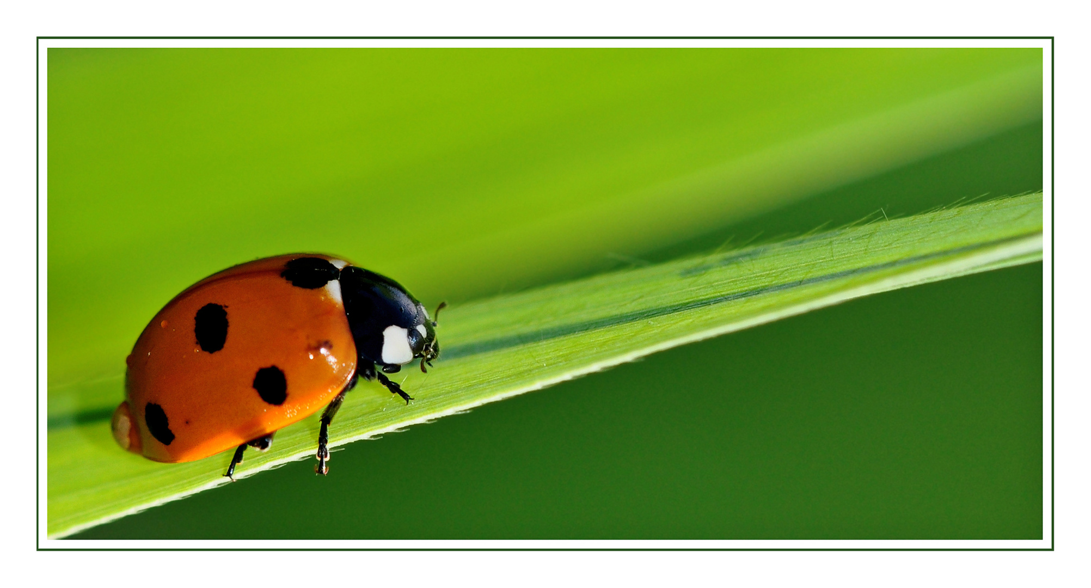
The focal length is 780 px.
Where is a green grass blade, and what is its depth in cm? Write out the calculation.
Pixel: (568, 338)
Endpoints: (56, 483), (1041, 208)
Span in the image = √((1041 - 56)² + (483 - 208)²) = 1023 px
Real span ≈ 2.2 cm
Depth = focal length · real span / span in the image = 780 · 2.2 / 1023 = 1.7 cm
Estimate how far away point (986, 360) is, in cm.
1.9
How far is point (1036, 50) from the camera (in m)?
0.020
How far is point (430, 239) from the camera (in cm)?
2.0
